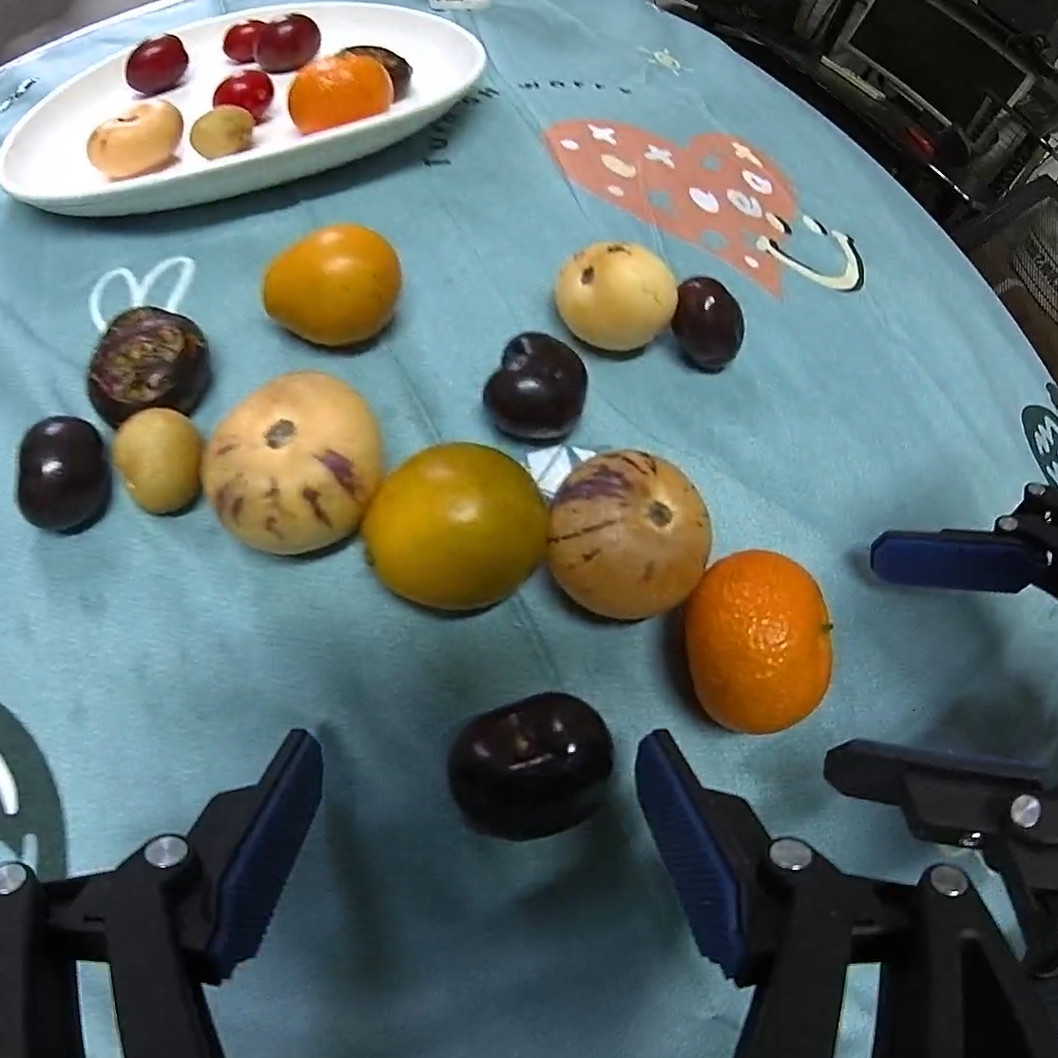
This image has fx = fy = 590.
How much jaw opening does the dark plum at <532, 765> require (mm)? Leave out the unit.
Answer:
35
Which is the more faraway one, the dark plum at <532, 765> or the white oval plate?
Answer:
white oval plate
